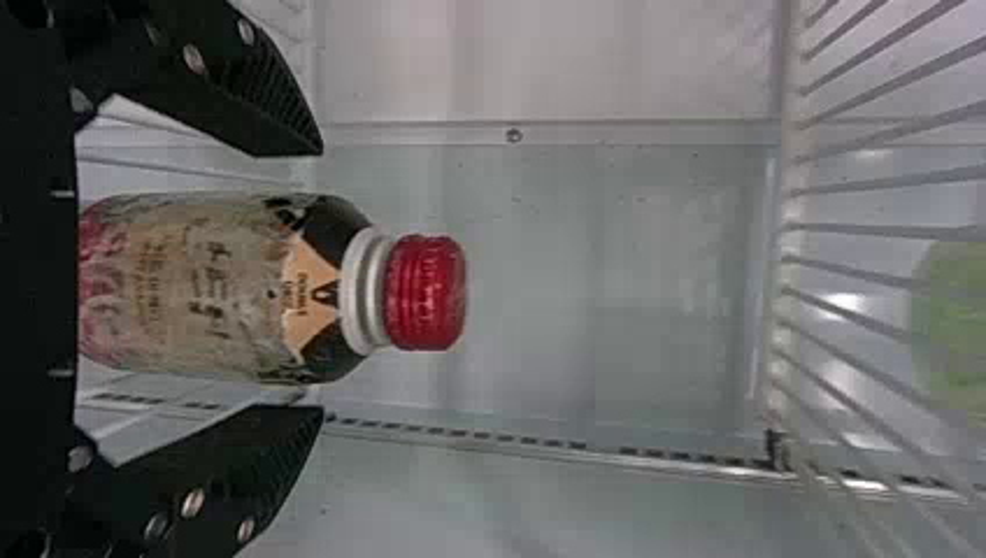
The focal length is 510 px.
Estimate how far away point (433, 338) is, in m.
0.154
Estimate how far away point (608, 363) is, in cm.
31.0
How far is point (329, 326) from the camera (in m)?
0.149
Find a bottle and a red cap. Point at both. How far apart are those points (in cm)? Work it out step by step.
Bottle: at (252, 287), depth ≈ 14.5 cm
Red cap: at (426, 266), depth ≈ 15.1 cm
Gap across the image ≈ 5.0 cm
Depth gap = 15.1 - 14.5 = 0.6 cm
Total distance = √(gap across the image² + depth gap²) = √(5.0² + 0.6²) = 5.0 cm
